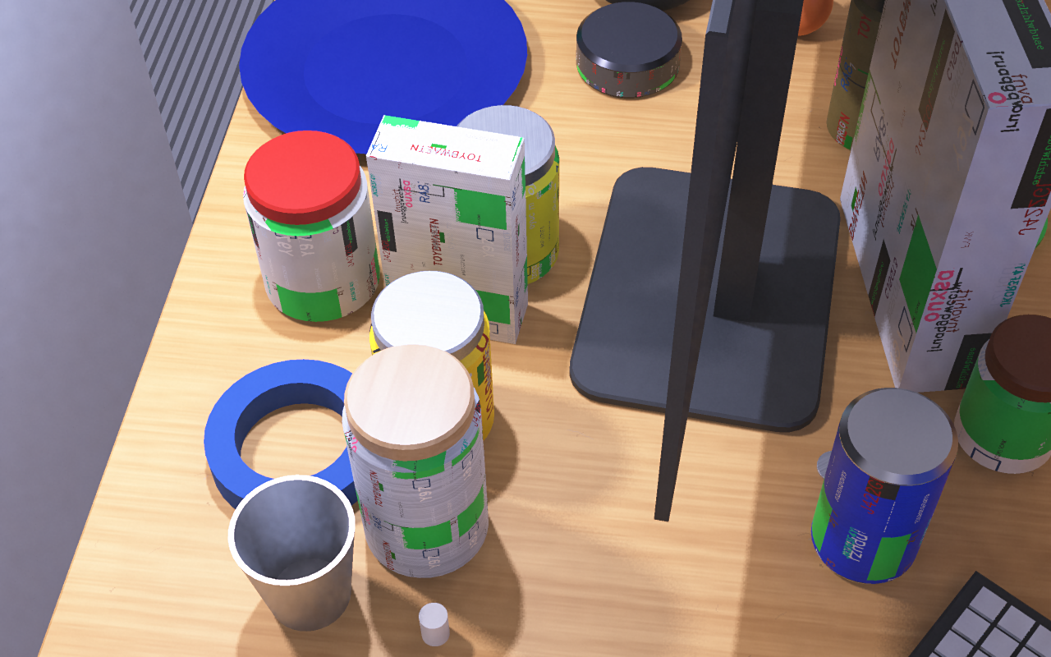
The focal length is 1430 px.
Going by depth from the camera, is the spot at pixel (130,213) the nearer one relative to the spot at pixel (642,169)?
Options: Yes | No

No

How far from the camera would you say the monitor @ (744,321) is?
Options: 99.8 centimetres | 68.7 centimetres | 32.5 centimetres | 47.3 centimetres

99.8 centimetres

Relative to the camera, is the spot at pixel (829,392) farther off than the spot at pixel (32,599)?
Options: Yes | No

No

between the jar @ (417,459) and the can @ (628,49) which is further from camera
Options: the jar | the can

the can

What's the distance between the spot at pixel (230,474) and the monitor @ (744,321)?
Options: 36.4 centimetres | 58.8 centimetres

36.4 centimetres

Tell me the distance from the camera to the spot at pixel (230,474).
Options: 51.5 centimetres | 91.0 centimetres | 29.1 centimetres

91.0 centimetres

